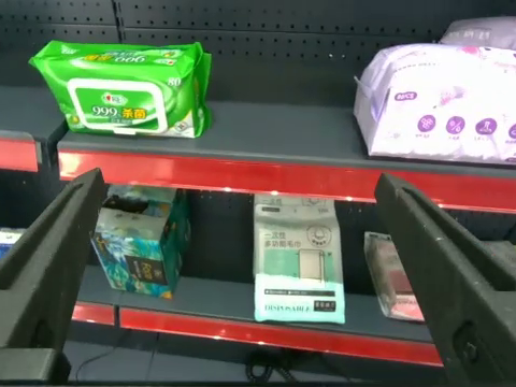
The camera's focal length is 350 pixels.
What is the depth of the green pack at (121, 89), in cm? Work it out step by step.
Real span ≈ 18.5 cm
Endpoints: (49, 88), (206, 91)
Span in pixels = sqrt((206 - 49)^2 + (91 - 88)^2) = 157 px
Distance from the camera = focal length * real span / span in pixels = 350 * 18.5 / 157 = 41.2 cm
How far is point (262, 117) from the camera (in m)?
0.49
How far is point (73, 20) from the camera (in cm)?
62.5
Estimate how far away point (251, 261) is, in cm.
78.4
